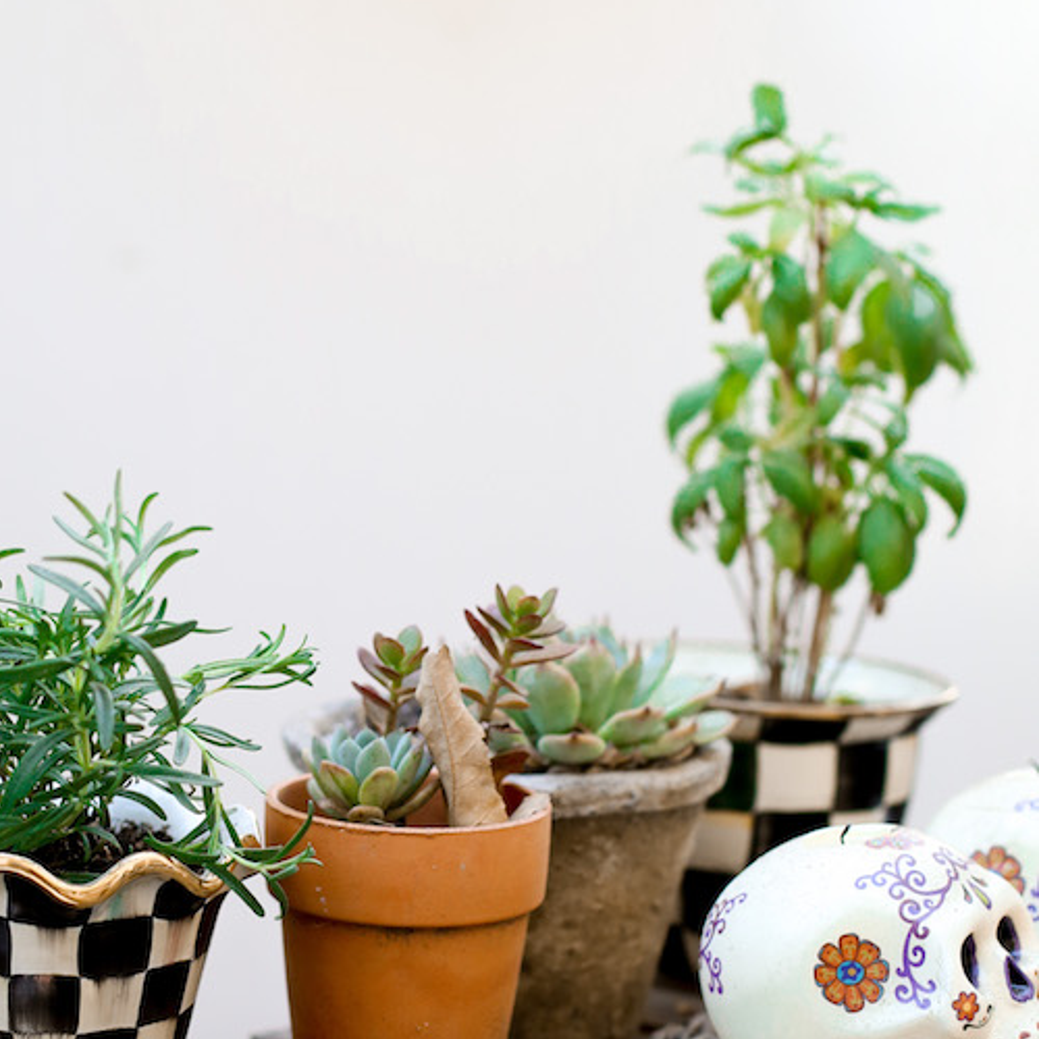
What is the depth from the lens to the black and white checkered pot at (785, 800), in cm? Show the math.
Opposite edges: (691, 645), (691, 984)
Physical size across the view ≈ 20.5 cm
Size in the image = 984 − 645 = 339 px
Focal length ≈ 2120 px
Distance from the camera = focal length × physical size / size in the image = 2120 × 20.5 / 339 = 128.2 cm
